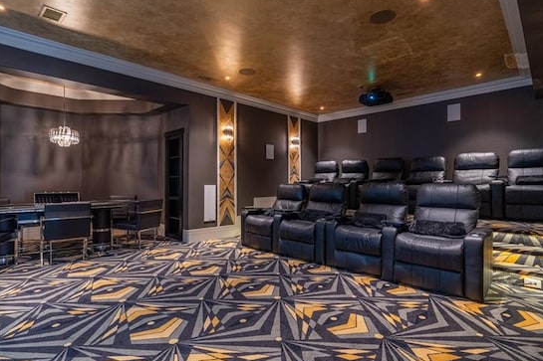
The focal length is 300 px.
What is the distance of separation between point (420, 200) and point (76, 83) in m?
5.19

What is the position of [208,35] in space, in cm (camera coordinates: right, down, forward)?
(-81, -190, 398)

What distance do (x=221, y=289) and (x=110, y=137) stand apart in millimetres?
5707

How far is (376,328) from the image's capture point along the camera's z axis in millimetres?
2339

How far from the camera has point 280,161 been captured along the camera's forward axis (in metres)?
7.83

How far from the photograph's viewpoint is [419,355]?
196 centimetres

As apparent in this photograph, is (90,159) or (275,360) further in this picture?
(90,159)

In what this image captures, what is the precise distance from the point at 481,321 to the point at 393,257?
41.2 inches

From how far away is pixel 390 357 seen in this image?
6.39 feet

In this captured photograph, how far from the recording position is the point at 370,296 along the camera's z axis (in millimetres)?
2986

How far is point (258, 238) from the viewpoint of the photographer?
5.01 metres

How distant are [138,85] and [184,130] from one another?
3.75ft

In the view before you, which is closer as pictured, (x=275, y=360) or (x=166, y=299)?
(x=275, y=360)

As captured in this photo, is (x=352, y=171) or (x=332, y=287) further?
(x=352, y=171)

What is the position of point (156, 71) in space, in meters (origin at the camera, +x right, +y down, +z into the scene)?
(-1.98, -1.90, 5.35)

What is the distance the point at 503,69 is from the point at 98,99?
326 inches

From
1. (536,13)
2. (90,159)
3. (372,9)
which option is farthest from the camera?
(90,159)

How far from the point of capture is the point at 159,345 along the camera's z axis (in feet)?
7.17

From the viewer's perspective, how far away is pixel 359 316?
2550 mm

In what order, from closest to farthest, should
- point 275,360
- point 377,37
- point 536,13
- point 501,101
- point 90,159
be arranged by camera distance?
point 275,360
point 536,13
point 377,37
point 501,101
point 90,159

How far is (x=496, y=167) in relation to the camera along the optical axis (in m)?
5.57

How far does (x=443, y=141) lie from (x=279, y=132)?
3.88 metres

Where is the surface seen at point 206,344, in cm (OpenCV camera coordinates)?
(-46, 118, 219)
